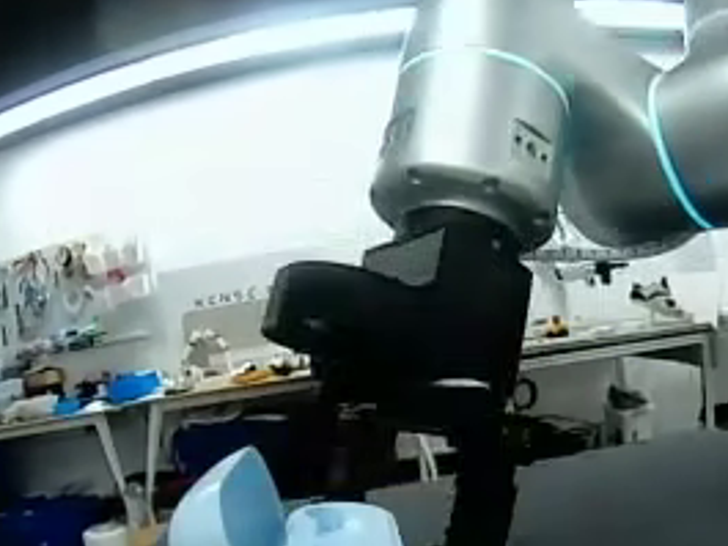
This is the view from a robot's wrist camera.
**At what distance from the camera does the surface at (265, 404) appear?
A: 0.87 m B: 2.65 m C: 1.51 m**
B

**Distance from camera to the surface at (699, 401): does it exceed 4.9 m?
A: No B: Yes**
A

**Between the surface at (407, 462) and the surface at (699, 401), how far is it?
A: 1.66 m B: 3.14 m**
A

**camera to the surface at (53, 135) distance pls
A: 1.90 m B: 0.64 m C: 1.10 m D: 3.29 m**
D

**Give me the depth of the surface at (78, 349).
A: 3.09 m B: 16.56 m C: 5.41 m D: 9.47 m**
A

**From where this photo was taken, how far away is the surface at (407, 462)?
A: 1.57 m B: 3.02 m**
B

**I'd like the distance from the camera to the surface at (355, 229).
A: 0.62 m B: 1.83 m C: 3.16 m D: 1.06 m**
C

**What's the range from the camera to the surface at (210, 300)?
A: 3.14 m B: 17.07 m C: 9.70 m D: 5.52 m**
A

